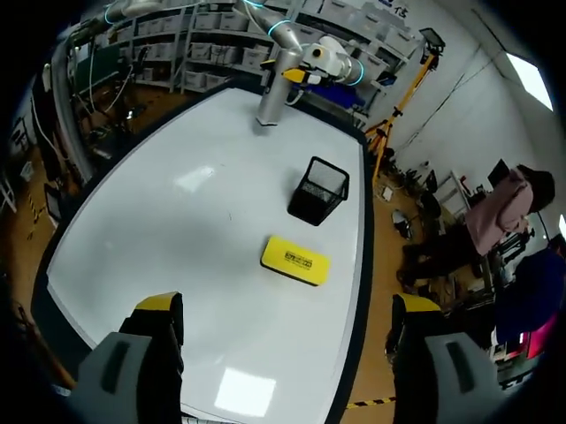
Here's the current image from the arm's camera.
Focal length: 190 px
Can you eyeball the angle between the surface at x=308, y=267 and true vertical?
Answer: approx. 88°
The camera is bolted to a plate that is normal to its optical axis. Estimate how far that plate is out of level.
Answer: approx. 38°
